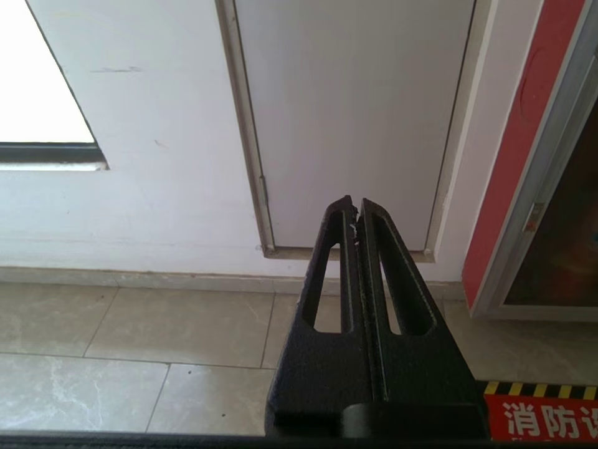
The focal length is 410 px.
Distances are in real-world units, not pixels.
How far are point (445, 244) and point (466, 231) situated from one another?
0.08 m

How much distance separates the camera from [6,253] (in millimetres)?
1535

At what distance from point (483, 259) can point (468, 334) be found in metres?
0.35

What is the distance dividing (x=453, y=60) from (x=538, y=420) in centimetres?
99.9

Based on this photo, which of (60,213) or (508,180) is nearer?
(508,180)

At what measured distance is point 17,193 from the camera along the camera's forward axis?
130.5 cm

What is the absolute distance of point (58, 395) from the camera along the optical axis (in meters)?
1.29

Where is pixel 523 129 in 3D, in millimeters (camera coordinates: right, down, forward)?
(482, -204, 838)

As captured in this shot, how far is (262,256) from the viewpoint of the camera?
1.37 metres

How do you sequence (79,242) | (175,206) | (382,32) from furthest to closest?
(79,242), (175,206), (382,32)

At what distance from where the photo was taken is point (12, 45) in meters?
1.05

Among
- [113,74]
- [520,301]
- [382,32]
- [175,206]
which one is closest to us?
[382,32]

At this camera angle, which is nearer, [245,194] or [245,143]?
[245,143]

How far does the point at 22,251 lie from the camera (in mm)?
1517

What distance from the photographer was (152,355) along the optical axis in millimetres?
1349

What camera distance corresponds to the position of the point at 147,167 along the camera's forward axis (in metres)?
1.17

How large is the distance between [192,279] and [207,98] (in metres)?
0.72

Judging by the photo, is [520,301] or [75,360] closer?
[520,301]

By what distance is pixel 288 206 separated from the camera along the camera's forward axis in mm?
1247

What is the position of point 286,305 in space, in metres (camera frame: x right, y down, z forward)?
(-0.040, 0.283, 1.443)

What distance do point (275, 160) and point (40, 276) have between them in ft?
3.57

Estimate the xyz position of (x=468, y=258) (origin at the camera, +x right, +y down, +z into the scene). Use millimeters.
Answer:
(524, 102, 1213)

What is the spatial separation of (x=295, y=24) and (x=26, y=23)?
0.66 m
